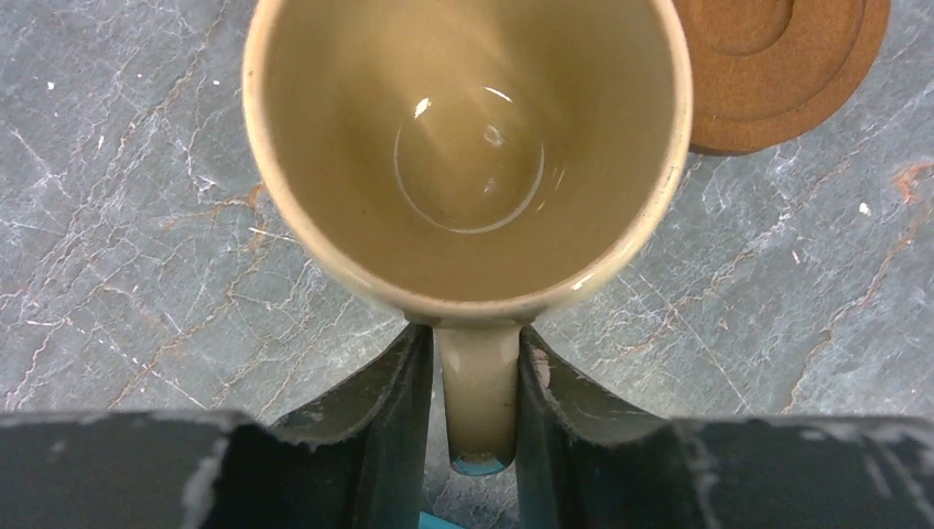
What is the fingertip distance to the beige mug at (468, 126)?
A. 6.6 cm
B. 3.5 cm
A.
